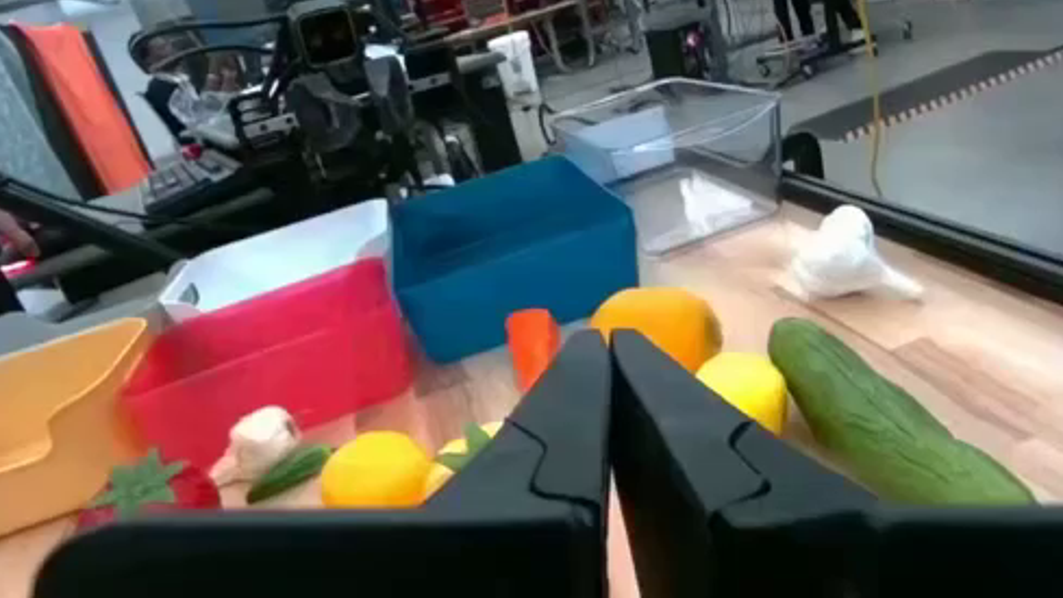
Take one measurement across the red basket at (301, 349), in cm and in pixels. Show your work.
Real size: about 17.6 cm
Edges: (133, 419), (399, 316)
Apparent size = sqrt((399 - 133)^2 + (419 - 316)^2) = 285 px
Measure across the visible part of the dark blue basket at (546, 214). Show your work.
Real size: about 17.4 cm
Edges: (396, 292), (628, 213)
Apparent size = sqrt((628 - 396)^2 + (292 - 213)^2) = 245 px
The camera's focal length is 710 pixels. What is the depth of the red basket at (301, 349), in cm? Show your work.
Depth = focal length * real size / apparent size = 710 * 17.6 / 285 = 43.8 cm
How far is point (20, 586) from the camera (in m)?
0.394
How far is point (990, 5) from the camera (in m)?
4.895
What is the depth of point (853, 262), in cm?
43.6
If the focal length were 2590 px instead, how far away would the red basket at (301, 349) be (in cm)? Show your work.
Depth = focal length * real size / apparent size = 2590 * 17.6 / 285 = 159.9 cm
